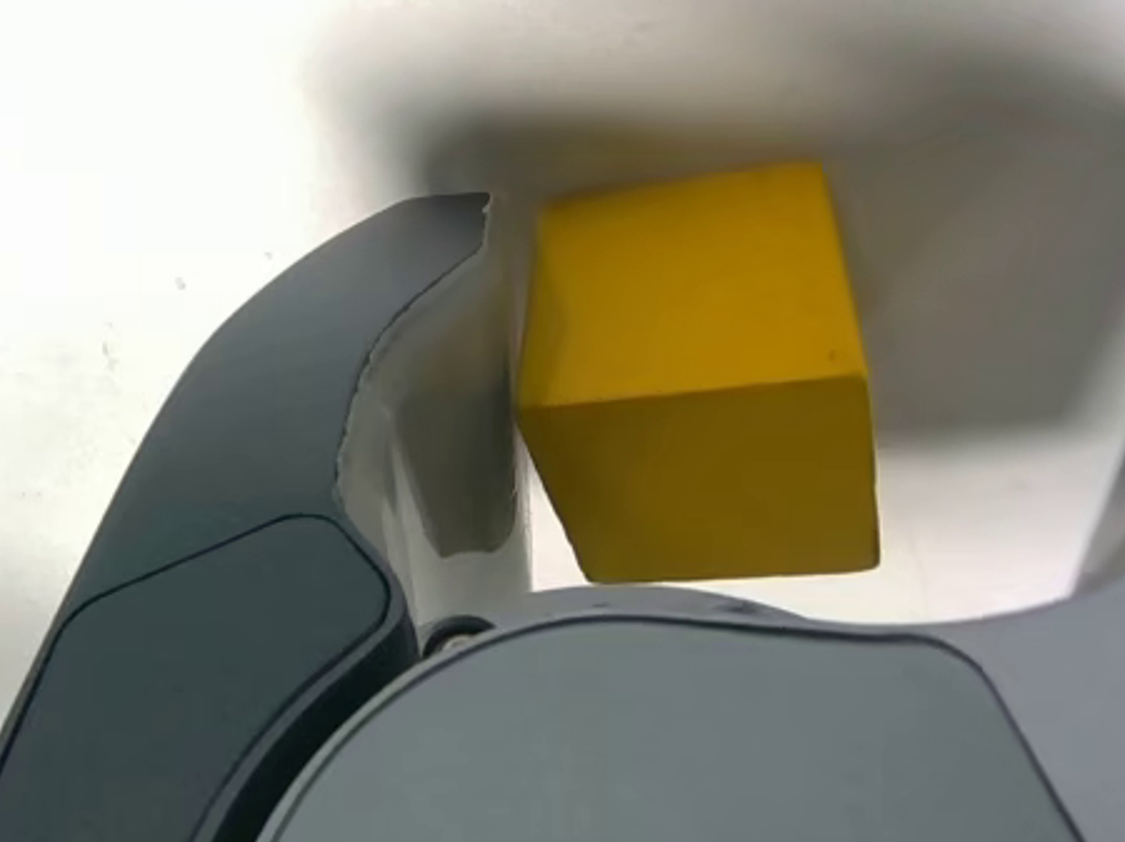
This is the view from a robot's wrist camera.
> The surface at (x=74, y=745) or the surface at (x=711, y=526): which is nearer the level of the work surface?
the surface at (x=711, y=526)
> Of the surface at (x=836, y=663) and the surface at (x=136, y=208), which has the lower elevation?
the surface at (x=136, y=208)
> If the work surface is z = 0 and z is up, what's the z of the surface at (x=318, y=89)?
0.0 centimetres
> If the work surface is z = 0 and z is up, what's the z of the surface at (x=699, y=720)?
9.0 centimetres
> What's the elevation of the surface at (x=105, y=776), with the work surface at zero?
9.4 centimetres
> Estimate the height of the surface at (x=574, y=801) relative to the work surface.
9.5 centimetres
